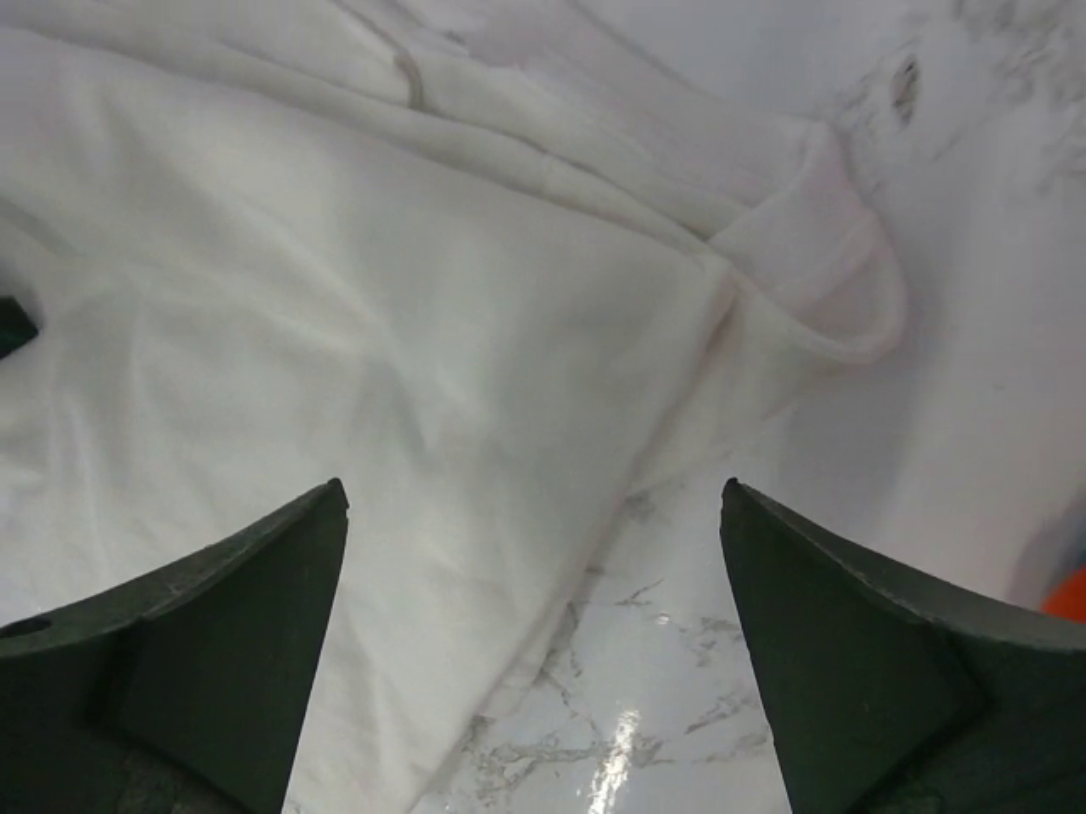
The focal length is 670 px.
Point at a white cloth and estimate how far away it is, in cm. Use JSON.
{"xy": [492, 280], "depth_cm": 15.8}
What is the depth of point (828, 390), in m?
0.168
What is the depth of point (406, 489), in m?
0.179
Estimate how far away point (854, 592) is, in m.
0.088
